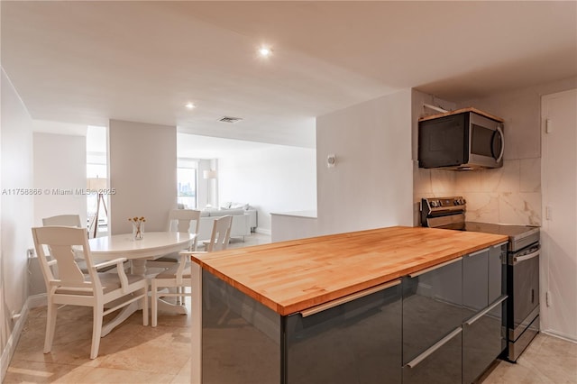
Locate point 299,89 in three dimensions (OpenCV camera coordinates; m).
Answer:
(0.10, -0.92, 2.68)

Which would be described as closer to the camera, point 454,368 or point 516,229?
point 454,368

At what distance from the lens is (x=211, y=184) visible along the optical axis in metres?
11.0

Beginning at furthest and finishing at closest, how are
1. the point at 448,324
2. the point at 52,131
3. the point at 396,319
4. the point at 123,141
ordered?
the point at 52,131, the point at 123,141, the point at 448,324, the point at 396,319

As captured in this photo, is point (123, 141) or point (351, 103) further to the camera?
point (123, 141)

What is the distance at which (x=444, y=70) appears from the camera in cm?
228

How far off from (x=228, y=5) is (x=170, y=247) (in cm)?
216

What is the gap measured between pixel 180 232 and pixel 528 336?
365 centimetres

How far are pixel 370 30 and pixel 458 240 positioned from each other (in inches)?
58.1

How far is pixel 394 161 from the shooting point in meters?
2.86

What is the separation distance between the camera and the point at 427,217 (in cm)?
268

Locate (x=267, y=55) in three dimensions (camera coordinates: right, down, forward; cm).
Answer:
(-14, -91, 196)

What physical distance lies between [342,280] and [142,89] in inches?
96.6

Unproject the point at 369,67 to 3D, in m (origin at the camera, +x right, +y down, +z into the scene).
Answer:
(0.60, -0.93, 2.20)

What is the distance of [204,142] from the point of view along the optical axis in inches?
289

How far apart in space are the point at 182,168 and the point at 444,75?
956 centimetres

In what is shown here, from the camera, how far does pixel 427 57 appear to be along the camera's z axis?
6.68 ft

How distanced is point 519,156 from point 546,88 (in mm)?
592

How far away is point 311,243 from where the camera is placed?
1.92 meters

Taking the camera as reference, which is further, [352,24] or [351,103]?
[351,103]

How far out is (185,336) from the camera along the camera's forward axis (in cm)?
256

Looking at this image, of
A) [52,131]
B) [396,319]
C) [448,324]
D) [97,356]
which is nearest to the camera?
[396,319]

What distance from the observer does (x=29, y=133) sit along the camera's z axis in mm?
3322
